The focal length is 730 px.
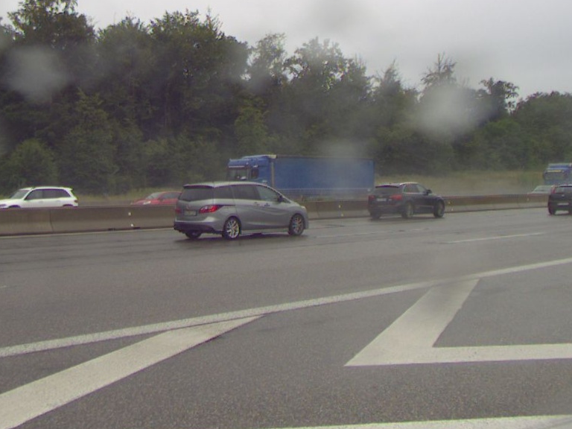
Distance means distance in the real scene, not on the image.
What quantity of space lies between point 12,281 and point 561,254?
32.8 feet

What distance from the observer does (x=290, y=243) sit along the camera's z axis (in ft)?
55.2

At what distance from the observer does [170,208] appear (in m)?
20.0

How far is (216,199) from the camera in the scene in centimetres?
2006

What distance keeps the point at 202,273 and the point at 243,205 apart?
10003mm

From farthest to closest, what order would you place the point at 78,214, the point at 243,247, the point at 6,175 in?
the point at 6,175 > the point at 78,214 > the point at 243,247

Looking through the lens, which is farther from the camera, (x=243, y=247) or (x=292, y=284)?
(x=243, y=247)

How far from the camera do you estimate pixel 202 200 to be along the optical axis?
19.8 meters

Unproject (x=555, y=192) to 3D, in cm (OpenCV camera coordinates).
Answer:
(1301, -115, 3974)

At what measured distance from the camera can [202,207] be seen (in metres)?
19.7

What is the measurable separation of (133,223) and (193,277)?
52.0 feet

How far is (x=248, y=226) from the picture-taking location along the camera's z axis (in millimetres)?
21151

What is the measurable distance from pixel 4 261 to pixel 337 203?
2480 cm

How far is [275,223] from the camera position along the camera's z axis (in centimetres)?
2179

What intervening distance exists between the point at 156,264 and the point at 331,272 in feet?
9.71

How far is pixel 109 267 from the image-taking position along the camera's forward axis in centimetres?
1205

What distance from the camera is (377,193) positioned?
114ft

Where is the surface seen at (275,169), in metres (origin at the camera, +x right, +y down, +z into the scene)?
(-0.95, -3.27, 56.34)

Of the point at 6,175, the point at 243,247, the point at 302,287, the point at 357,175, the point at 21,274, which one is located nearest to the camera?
the point at 302,287

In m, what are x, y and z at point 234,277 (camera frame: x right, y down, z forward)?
(-0.76, 0.86, 10.68)

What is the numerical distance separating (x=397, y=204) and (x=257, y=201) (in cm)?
1463

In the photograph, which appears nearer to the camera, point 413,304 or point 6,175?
point 413,304

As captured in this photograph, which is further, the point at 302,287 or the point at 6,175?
the point at 6,175
